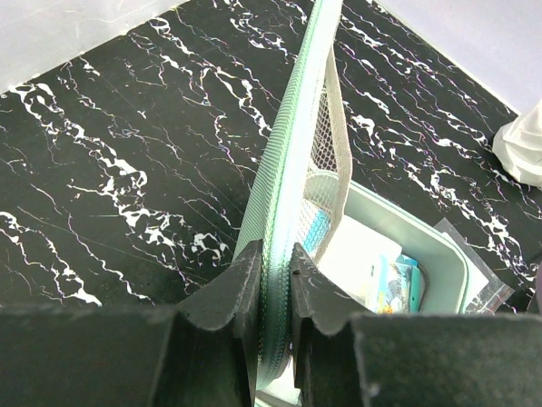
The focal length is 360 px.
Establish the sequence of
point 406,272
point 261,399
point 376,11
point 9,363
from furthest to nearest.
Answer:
point 376,11 > point 406,272 > point 261,399 > point 9,363

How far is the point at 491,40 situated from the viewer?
64.6cm

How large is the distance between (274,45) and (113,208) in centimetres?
36.6

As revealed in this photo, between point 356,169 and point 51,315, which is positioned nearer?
point 51,315

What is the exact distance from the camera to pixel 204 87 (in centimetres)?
52.3

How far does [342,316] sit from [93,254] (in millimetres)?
391

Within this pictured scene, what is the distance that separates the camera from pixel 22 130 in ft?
1.450

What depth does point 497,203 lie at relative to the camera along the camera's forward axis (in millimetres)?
545

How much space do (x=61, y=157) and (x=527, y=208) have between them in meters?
0.684

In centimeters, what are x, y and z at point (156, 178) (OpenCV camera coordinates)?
(-14.5, -3.2, 45.2)

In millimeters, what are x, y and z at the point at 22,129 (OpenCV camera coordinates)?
(-309, -92, 443)

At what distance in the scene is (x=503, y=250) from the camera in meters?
0.513

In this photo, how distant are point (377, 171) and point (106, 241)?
14.85 inches

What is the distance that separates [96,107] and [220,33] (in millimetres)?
232

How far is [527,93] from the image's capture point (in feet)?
2.152

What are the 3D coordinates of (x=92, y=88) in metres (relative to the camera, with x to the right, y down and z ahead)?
(-0.244, -0.157, 0.485)

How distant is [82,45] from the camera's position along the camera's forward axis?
0.496 metres

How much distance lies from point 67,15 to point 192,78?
169mm

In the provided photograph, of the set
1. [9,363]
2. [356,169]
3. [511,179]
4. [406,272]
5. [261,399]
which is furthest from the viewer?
[511,179]

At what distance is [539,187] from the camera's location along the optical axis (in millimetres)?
577

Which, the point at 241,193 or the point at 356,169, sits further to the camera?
the point at 356,169

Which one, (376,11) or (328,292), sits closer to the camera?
(328,292)

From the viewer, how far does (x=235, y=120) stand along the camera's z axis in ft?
1.674
